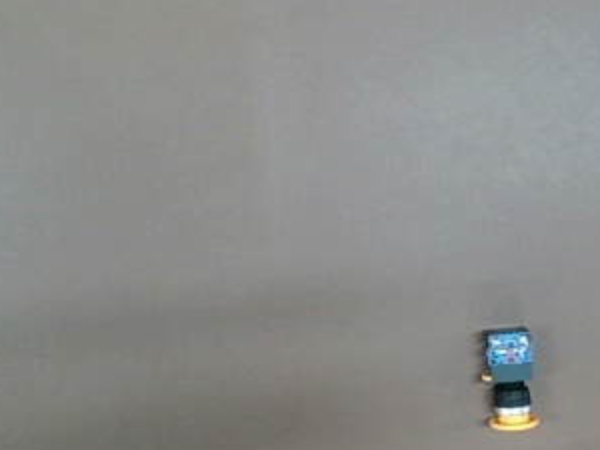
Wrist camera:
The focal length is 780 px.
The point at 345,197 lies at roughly 61.1 cm from the camera.
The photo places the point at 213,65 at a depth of 61.9 cm.
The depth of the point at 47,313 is 64.5 cm.
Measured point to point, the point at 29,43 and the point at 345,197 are 26.9 cm apart.
